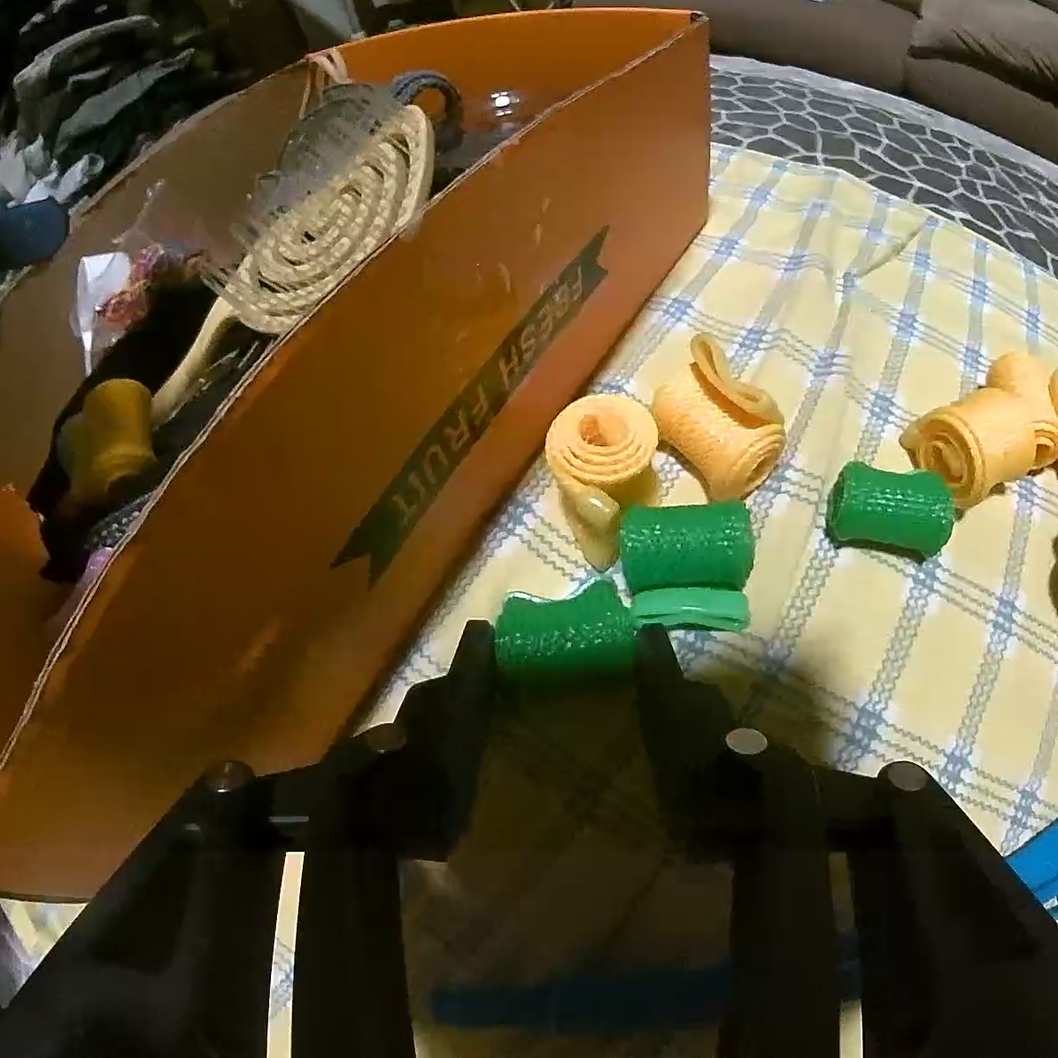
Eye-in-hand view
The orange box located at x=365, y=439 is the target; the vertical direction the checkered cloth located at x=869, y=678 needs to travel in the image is up.
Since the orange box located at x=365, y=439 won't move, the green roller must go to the left in the image to meet it.
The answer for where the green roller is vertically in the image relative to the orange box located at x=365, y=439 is down.
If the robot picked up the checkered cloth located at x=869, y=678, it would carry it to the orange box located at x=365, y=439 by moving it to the left in the frame.
